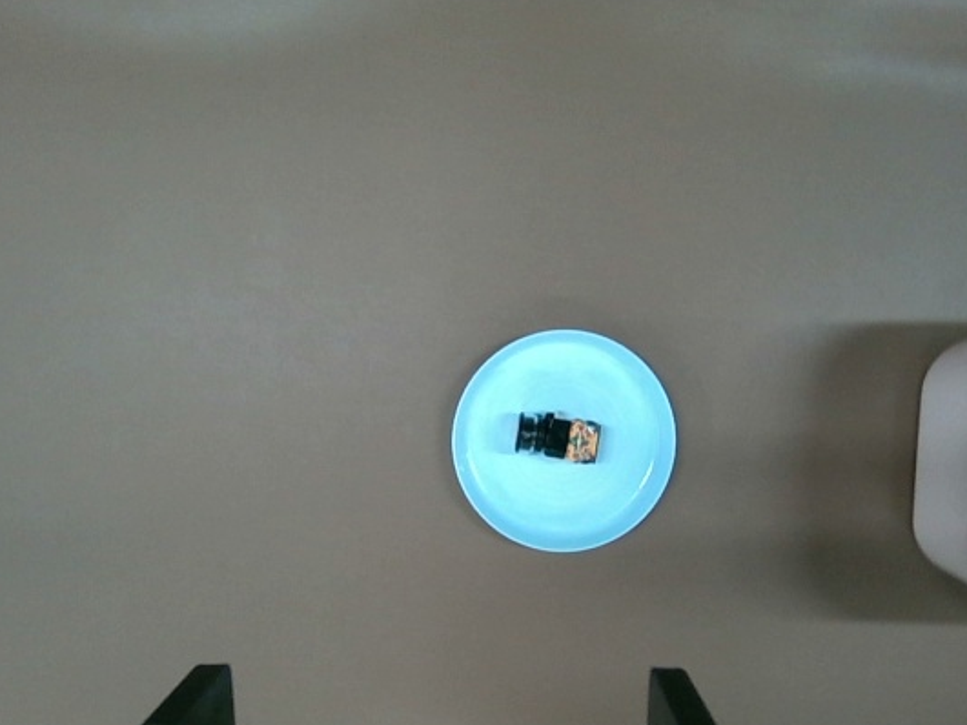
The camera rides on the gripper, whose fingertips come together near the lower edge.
- How much does the wrist need to advance for the fingertips to be even with the switch at (559,438)? (in m) No need to be exact.
= 0.42
- For this frame, decide whether the end effector is aligned with the switch at (559,438) to within 0.05m.
= no
